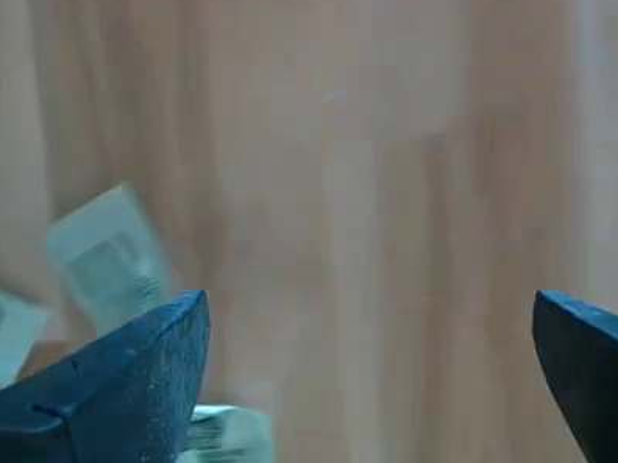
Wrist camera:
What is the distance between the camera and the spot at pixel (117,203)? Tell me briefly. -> Roughly 160 millimetres.
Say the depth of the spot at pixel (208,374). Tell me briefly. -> I'd say 163 millimetres.
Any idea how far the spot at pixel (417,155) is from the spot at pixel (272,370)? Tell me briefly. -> They're about 81 millimetres apart.
